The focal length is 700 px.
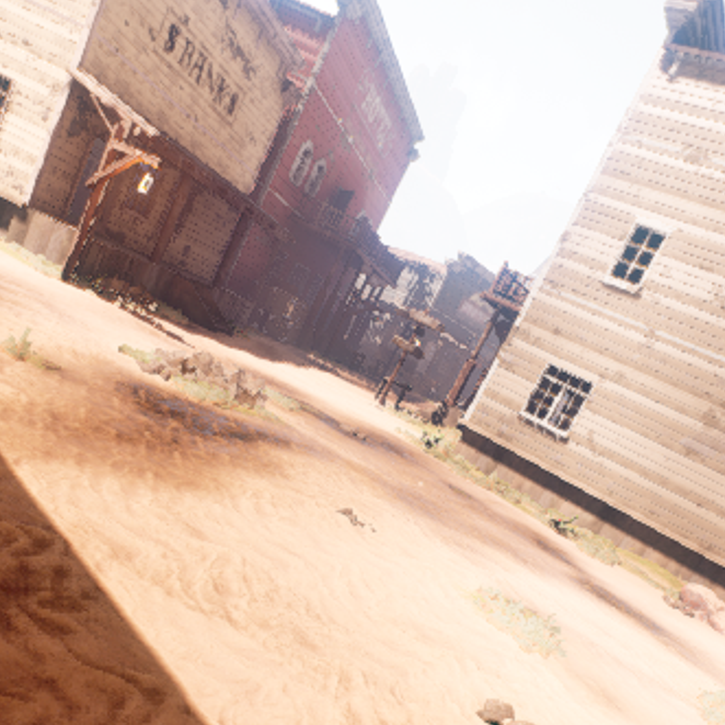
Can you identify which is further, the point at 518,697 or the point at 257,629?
the point at 518,697

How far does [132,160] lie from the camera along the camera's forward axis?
48.7 ft

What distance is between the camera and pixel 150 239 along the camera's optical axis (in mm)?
22314

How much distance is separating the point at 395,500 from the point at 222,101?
675 inches

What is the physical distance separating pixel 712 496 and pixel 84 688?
16.0m

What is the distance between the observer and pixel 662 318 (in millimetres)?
17293

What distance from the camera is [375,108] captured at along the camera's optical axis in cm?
3514

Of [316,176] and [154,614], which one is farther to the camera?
[316,176]

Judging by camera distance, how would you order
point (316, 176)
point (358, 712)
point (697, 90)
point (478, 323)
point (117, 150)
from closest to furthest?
point (358, 712) → point (117, 150) → point (697, 90) → point (316, 176) → point (478, 323)

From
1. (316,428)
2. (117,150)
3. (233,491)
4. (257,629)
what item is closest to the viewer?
(257,629)

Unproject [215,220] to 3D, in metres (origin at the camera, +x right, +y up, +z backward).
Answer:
(-5.06, 4.64, -25.49)

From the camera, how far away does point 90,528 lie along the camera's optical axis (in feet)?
14.6

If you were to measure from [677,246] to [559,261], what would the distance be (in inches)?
110

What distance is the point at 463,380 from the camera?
24.1m

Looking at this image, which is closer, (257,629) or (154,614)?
(154,614)

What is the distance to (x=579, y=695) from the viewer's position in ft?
18.0

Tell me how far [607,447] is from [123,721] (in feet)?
52.7

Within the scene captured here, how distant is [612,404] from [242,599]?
48.2 ft

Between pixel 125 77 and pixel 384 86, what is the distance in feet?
60.0

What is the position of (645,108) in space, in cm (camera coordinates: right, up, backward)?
(693, 600, -1872)

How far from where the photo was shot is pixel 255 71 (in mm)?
24023

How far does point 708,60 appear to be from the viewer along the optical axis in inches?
716

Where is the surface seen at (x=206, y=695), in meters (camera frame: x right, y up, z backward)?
(-0.77, -1.64, -3.22)
